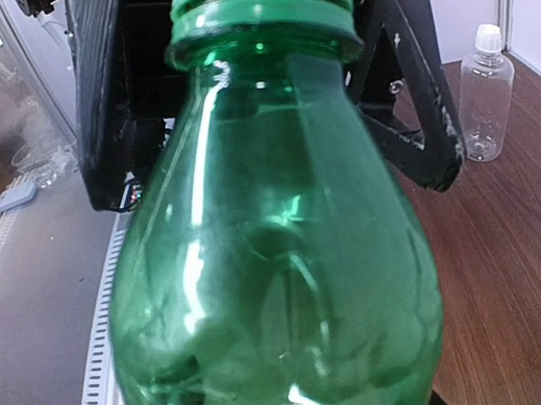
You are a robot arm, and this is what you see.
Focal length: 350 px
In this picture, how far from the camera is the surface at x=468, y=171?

42cm

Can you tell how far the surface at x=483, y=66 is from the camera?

34cm

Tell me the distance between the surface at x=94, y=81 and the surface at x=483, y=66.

42cm

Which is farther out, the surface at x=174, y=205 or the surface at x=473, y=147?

The surface at x=473, y=147

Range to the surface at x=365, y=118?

13cm

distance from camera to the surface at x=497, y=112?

37cm

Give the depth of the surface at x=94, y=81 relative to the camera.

7cm

